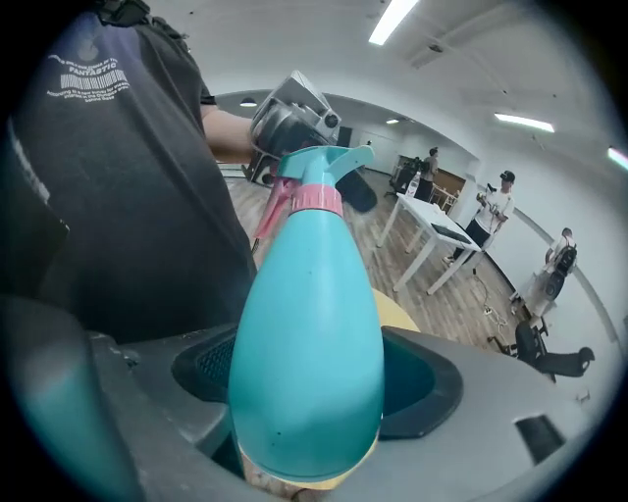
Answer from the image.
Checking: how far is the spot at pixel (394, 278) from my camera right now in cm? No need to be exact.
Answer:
162 cm
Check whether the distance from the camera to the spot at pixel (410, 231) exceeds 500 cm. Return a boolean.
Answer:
false
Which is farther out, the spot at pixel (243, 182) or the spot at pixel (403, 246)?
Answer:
the spot at pixel (243, 182)
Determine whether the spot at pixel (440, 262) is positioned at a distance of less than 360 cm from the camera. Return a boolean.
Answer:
true
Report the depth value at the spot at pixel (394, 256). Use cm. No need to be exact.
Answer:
194 cm
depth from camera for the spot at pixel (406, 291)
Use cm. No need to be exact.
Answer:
150 cm
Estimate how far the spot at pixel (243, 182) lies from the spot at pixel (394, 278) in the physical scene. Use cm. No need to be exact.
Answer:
380 cm
